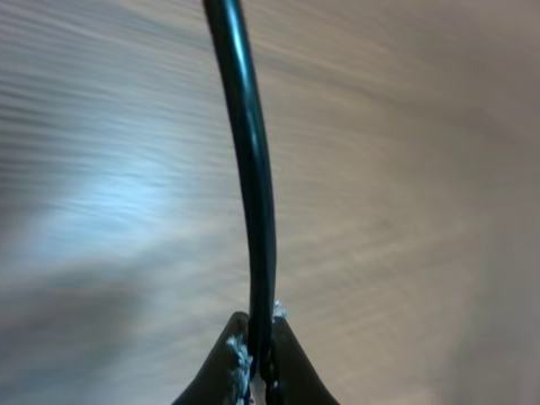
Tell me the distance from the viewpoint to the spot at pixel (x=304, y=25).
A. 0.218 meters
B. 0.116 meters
A
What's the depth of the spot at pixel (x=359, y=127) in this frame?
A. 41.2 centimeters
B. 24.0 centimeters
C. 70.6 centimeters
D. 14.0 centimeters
B
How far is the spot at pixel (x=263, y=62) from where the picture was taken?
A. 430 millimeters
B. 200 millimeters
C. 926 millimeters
B
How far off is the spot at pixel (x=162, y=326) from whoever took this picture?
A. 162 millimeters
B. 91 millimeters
A
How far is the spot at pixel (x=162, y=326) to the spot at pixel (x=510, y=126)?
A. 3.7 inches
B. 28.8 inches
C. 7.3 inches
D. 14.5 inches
D
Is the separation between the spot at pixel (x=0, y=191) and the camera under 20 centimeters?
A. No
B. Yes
B
